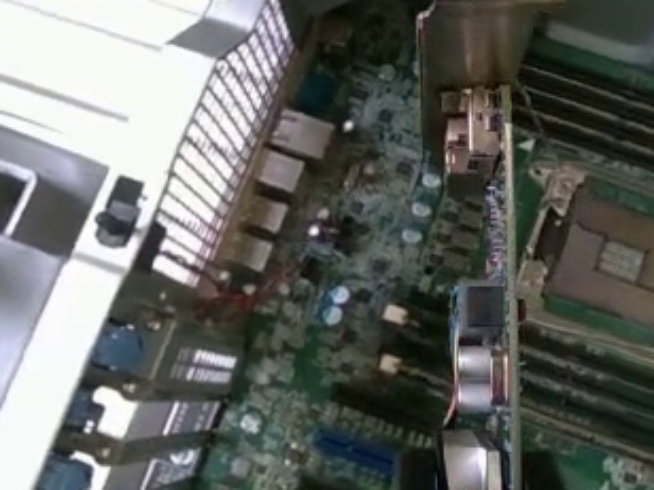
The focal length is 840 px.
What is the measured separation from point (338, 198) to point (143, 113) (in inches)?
6.13

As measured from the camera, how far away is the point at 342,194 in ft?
1.25

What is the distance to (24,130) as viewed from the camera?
1.419ft

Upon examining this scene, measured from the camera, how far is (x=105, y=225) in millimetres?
225

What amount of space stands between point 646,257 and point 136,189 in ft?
0.75

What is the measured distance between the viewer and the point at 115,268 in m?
0.23

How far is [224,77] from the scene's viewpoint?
28.8 centimetres

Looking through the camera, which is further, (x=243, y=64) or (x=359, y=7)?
(x=359, y=7)

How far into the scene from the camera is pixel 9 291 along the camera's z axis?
0.41 metres

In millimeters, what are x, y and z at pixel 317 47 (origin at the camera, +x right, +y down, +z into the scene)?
(-4, -91, 384)

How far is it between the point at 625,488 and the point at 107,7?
1.120ft

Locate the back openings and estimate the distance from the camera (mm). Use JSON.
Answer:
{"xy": [234, 162], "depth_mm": 331}

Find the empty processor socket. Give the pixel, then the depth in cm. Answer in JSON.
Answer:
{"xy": [627, 261], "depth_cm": 35.7}

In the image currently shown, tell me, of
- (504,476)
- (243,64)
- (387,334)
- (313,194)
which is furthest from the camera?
(313,194)

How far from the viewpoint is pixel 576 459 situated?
1.136 feet

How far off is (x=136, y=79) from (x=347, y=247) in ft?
0.47

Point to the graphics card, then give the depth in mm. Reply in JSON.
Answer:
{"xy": [485, 321], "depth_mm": 148}

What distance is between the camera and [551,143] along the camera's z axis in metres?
0.37

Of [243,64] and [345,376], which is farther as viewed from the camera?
[345,376]

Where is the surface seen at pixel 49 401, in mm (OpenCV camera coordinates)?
(-70, 40, 223)
